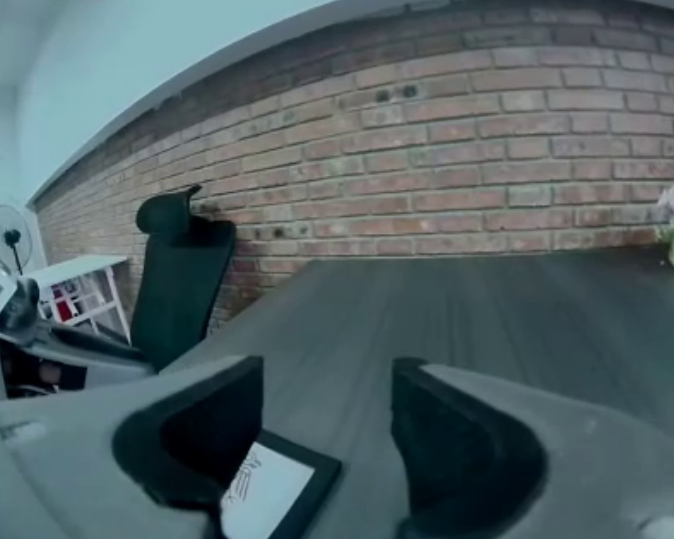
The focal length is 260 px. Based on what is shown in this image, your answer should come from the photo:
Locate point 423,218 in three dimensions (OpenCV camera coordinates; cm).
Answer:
(23.1, -13.3, 66.1)

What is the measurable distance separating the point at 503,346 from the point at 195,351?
1.478 feet

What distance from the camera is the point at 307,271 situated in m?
0.705

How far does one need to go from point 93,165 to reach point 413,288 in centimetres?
196.0

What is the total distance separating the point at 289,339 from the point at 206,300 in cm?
46.7

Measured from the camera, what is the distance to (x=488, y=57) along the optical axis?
459 mm

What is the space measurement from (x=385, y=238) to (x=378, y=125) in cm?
31.1

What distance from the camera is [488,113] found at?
0.514 meters

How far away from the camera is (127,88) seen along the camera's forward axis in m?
0.707

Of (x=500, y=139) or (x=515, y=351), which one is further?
(x=500, y=139)

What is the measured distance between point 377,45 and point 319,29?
0.190 meters

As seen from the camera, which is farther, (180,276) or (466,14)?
(180,276)

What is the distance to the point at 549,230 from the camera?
1.823 ft

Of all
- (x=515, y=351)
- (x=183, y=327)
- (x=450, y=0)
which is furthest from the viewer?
(x=183, y=327)

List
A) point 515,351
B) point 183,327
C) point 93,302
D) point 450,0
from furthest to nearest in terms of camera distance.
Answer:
1. point 93,302
2. point 183,327
3. point 450,0
4. point 515,351

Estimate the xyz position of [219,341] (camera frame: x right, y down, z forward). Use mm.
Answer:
(-193, 124, 408)

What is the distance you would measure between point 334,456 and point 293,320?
0.885 feet

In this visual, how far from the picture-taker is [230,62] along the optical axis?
61.6 centimetres

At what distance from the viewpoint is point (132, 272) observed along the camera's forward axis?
129.6 centimetres

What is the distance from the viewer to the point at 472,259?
62.4 centimetres

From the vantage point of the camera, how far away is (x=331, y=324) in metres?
0.434

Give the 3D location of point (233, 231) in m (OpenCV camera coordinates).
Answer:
(-0.323, -0.112, 0.762)
